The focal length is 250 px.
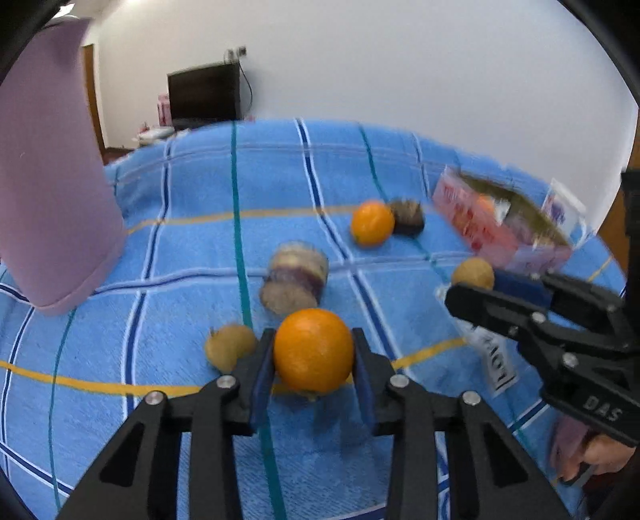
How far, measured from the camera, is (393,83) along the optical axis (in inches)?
36.75

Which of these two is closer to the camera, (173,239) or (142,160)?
(173,239)

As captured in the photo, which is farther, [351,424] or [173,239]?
[173,239]

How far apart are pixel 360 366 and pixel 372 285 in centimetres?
8.9

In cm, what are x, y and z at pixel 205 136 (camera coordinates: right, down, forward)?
(-12.3, -15.6, 22.6)

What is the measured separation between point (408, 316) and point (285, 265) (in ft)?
0.292

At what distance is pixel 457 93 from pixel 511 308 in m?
1.325

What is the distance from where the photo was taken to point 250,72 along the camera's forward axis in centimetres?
116.2

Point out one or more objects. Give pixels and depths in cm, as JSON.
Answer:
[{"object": "small yellow-brown fruit", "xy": [230, 346], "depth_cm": 11.4}, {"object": "blue checked cloth", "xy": [180, 240], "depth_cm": 18.3}]

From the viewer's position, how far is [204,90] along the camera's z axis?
4.000ft

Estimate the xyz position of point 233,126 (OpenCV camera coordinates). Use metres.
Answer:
(-0.095, -0.174, 0.240)

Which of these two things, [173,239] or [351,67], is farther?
[351,67]

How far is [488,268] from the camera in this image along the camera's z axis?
0.348ft

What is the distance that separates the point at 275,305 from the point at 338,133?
23.1cm

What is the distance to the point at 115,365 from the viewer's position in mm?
104

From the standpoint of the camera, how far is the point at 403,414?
0.064 metres

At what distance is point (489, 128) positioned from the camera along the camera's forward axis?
2.748 ft

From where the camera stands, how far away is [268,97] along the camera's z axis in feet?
4.113
